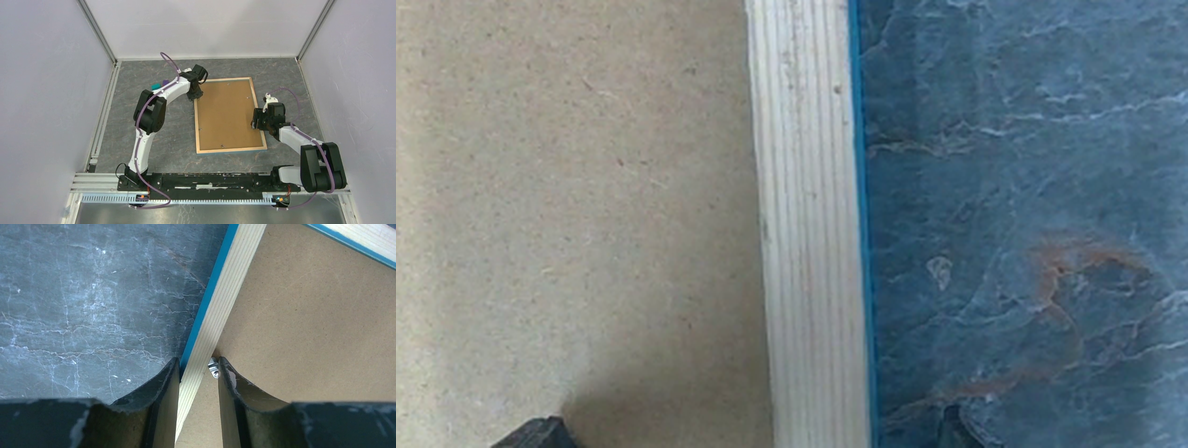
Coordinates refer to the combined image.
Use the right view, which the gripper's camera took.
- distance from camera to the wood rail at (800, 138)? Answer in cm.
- about 13.3 centimetres
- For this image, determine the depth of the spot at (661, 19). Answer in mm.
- about 146 millimetres
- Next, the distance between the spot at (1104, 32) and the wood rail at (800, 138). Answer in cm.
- about 5.1 centimetres
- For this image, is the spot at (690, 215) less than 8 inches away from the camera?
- yep
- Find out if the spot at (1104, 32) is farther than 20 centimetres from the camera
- nope
